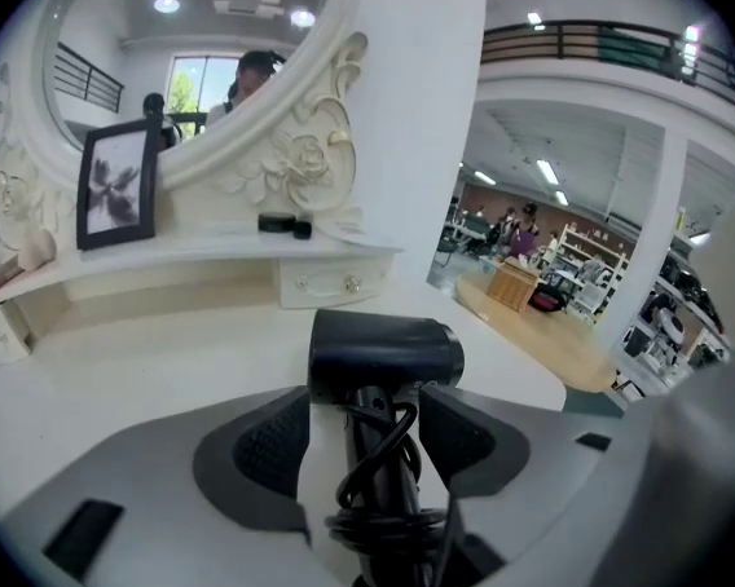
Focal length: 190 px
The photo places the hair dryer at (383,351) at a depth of 12 centimetres.
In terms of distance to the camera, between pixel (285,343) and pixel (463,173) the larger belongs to pixel (463,173).
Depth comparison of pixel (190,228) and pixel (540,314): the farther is pixel (540,314).
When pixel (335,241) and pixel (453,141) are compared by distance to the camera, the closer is pixel (335,241).
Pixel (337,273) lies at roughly 24 centimetres from the camera.
